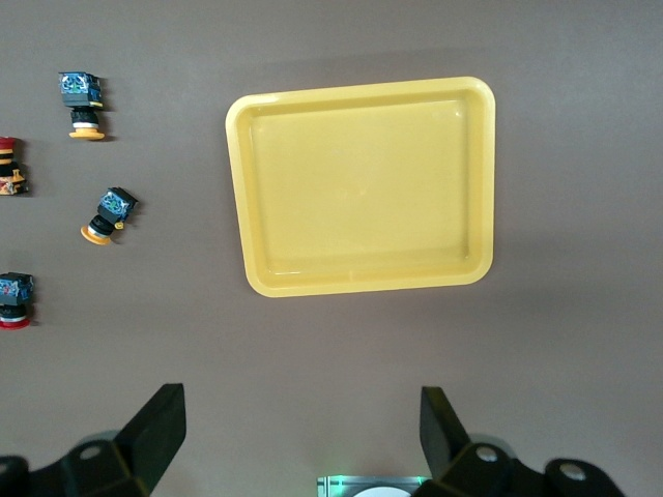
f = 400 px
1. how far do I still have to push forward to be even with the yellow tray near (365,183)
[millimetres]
387
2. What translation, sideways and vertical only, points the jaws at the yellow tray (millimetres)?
56 right, 104 up
